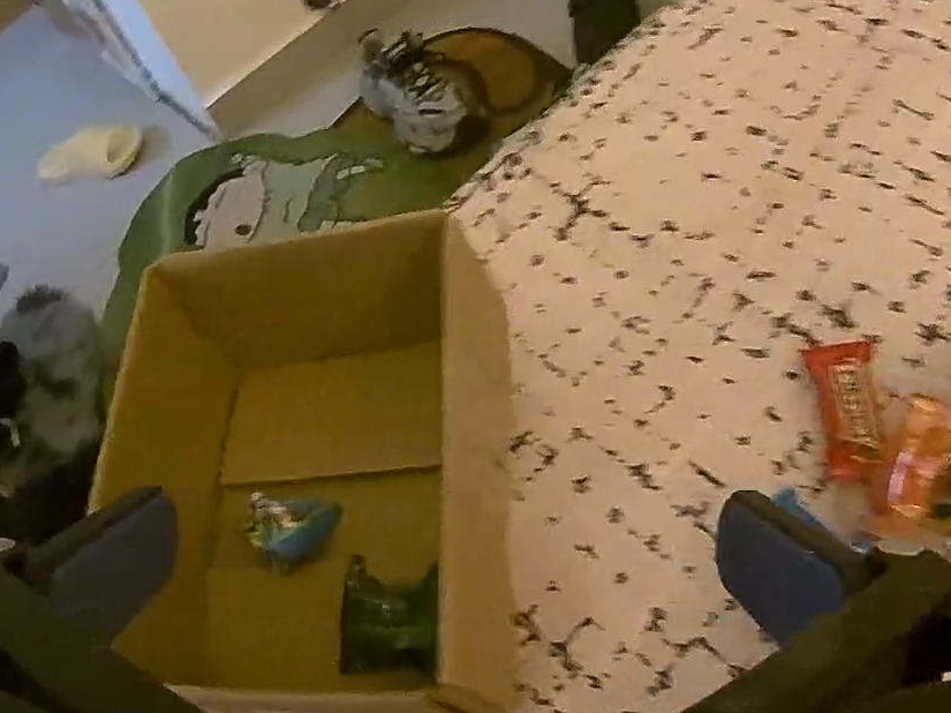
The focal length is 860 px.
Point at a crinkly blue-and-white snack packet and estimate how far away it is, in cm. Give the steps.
Location: (292, 524)
Endpoints: (248, 529), (328, 538)
Size in pixels = sqrt((328 - 248)^2 + (538 - 529)^2) = 81 px
Actual size: about 3.7 cm
Distance from the camera = focal length * actual size / size in pixels = 860 * 3.7 / 81 = 39.3 cm
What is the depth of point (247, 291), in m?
0.404
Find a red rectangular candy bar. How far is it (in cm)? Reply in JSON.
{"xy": [850, 408], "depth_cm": 33.3}
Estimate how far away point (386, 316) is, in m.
0.414
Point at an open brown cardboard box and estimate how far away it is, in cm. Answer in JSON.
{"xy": [478, 334], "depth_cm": 35.4}
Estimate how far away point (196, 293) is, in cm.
40.6
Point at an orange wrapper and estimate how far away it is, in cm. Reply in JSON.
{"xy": [919, 467], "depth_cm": 27.8}
